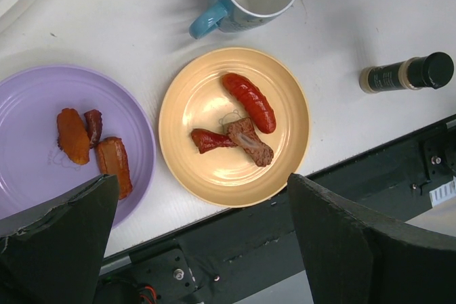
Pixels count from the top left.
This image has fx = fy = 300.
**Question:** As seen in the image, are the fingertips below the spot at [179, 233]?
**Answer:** No

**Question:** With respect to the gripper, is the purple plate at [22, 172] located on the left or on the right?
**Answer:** Left

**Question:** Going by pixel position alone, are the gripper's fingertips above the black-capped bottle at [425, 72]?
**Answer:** No

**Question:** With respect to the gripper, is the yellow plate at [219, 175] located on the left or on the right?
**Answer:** Right

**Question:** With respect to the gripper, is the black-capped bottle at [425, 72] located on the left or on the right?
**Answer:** Right

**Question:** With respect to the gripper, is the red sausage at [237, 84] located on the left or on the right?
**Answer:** Right

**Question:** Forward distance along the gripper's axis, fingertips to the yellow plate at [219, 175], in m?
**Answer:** Roughly 0.134 m

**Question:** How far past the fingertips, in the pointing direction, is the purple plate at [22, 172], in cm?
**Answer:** Roughly 10.5 cm

